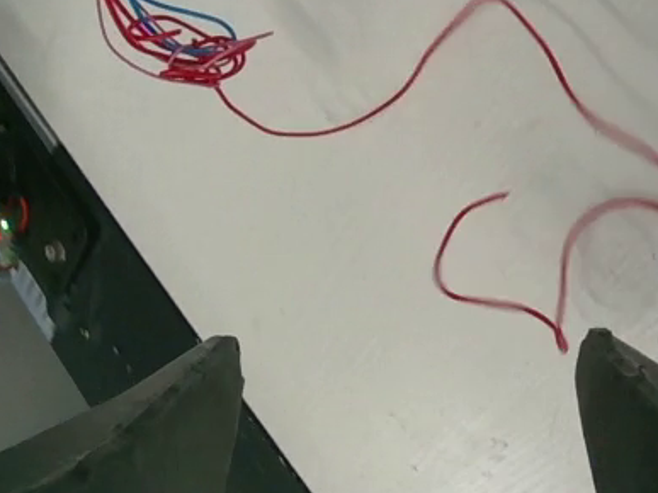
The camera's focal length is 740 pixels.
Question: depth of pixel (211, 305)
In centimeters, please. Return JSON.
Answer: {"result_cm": 41.9}

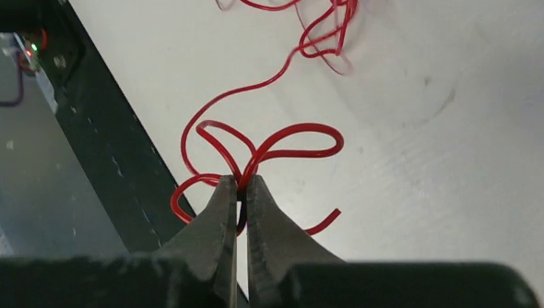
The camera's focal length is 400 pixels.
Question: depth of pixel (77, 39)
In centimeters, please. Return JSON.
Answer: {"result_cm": 41.9}

